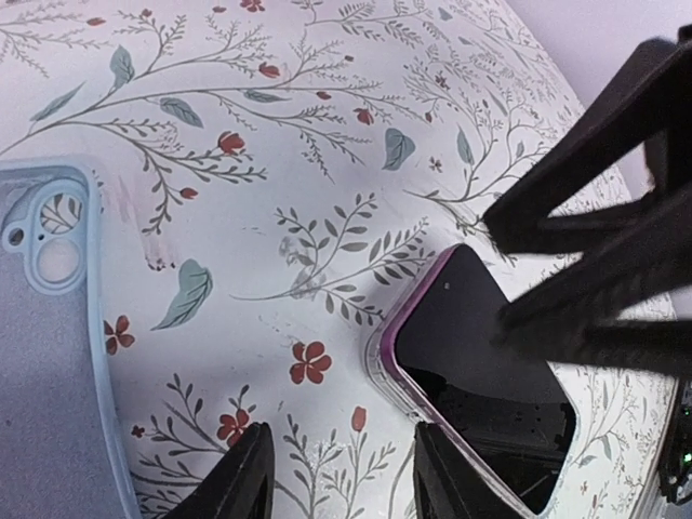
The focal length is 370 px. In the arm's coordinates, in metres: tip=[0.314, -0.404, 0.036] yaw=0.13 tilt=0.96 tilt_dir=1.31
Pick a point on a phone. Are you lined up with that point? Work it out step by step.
Phone: at (501, 404)
Going straight down, the gripper lands at: (303, 433)
Offset right in the image ≈ 0.086 m
Offset up in the image ≈ 0.006 m
Image right, in the arm's axes = (cos(yaw), sin(yaw)) = (cos(0.13), sin(0.13)) = (0.992, 0.130)
Image up, in the arm's axes = (-sin(yaw), cos(yaw)) = (-0.130, 0.992)
Move = offset right × image right + offset up × image up = 0.086 × (0.992, 0.130) + 0.006 × (-0.130, 0.992) = (0.085, 0.017) m
New position = tip + move = (0.314, -0.404) + (0.085, 0.017) = (0.399, -0.387) m
Length of the move = √(0.085² + 0.017²) = 0.087 m
Lined up (within 0.02 m)? 0.087 ≥ 0.02, so no
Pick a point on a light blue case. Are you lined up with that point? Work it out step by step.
Light blue case: at (63, 465)
Going straight down, the gripper lands at: (303, 433)
Offset right in the image ≈ -0.080 m
Offset up in the image ≈ -0.018 m
Image right, in the arm's axes = (cos(yaw), sin(yaw)) = (cos(0.13), sin(0.13)) = (0.992, 0.130)
Image up, in the arm's axes = (-sin(yaw), cos(yaw)) = (-0.130, 0.992)
Move = offset right × image right + offset up × image up = -0.080 × (0.992, 0.130) + (-0.018) × (-0.130, 0.992) = (-0.077, -0.028) m
New position = tip + move = (0.314, -0.404) + (-0.077, -0.028) = (0.237, -0.432) m
Length of the move = √((-0.077)² + (-0.028)²) = 0.082 m
Lined up (within 0.02 m)? 0.082 ≥ 0.02, so no
